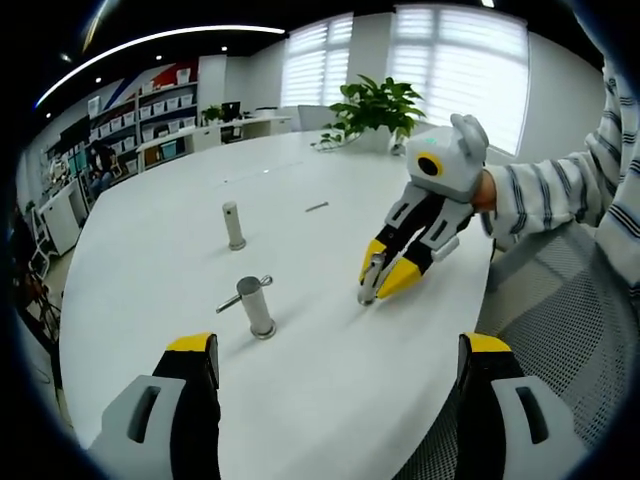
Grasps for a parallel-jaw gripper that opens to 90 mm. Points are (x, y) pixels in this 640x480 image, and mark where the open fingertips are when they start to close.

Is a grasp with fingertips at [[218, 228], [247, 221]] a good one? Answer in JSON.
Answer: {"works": true}

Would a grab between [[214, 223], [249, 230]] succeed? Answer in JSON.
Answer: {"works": true}

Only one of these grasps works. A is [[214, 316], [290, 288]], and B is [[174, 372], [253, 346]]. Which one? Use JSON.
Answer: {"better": "A", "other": "misses"}

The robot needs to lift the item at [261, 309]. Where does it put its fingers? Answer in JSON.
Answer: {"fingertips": [[211, 321], [291, 302]]}

